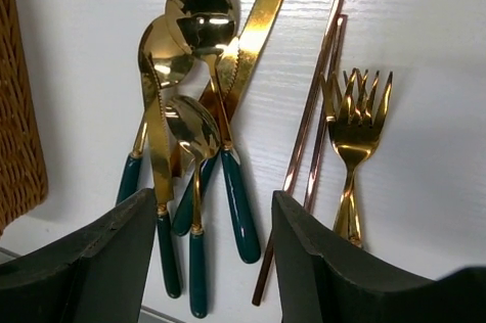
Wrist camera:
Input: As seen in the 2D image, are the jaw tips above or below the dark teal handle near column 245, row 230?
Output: Above.
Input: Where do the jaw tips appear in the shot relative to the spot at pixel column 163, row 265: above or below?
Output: Above.
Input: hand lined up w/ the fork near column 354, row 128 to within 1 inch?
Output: No.
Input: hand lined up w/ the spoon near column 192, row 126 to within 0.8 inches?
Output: No.
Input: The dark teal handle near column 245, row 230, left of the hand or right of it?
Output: Right.
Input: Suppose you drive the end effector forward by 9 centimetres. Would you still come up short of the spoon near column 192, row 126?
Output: No.
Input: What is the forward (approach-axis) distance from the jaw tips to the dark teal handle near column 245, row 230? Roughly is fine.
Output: 5 centimetres.
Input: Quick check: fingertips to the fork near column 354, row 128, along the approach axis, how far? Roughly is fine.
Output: 6 centimetres.
